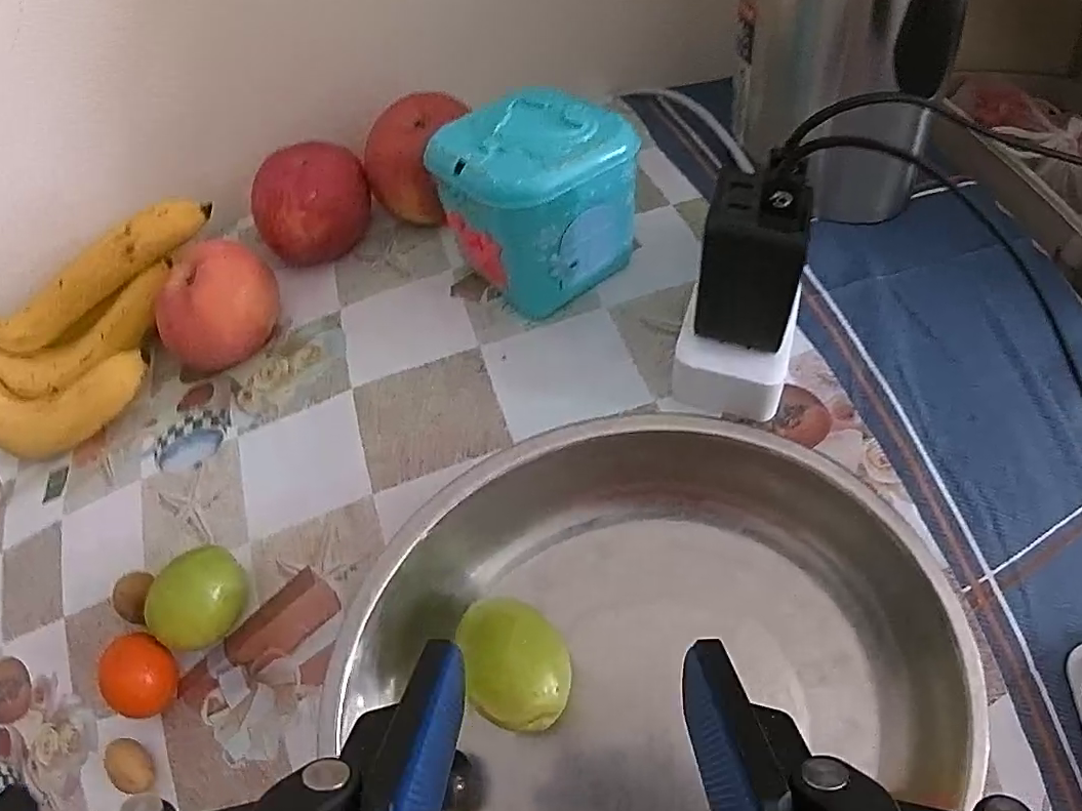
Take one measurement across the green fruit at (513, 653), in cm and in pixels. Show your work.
Actual span ~ 4.7 cm
Edges: (502, 598), (529, 731)
Span in pixels = sqrt((529 - 502)**2 + (731 - 598)**2) = 136 px
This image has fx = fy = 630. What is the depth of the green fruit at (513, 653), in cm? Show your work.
Distance from the camera = focal length * actual span / span in pixels = 630 * 4.7 / 136 = 21.8 cm
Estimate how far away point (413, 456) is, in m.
0.273
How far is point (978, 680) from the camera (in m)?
0.180
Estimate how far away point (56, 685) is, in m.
0.239
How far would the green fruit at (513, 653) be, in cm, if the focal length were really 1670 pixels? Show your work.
Distance from the camera = focal length * actual span / span in pixels = 1670 * 4.7 / 136 = 57.7 cm
